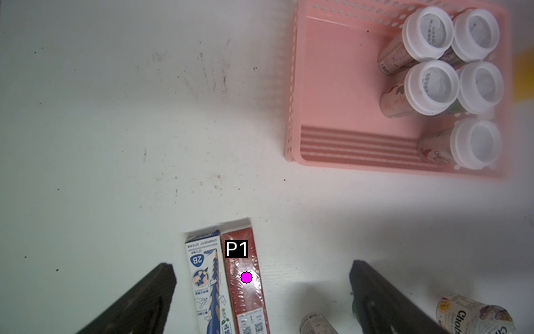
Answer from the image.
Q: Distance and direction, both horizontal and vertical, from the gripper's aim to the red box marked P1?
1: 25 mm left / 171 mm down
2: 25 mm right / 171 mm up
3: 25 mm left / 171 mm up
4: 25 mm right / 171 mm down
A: 1: 25 mm left / 171 mm down
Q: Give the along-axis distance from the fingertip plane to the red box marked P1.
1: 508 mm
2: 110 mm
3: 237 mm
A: 2: 110 mm
